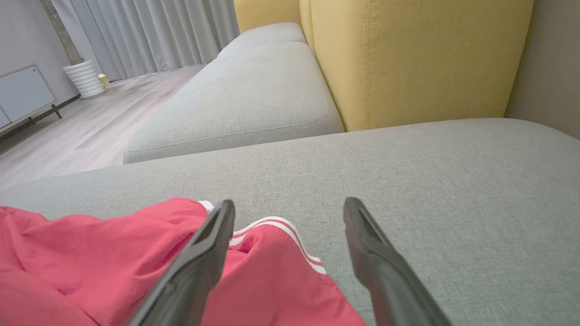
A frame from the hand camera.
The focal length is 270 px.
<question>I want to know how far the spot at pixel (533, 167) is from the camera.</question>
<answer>Depth: 30.7 cm.</answer>
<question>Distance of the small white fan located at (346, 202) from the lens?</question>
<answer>This photo doesn't show any small white fan.</answer>
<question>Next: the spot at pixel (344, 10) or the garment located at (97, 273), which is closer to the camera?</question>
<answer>Closer: the garment located at (97, 273)</answer>
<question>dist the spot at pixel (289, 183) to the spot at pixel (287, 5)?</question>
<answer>It comes to 268.9 cm.</answer>
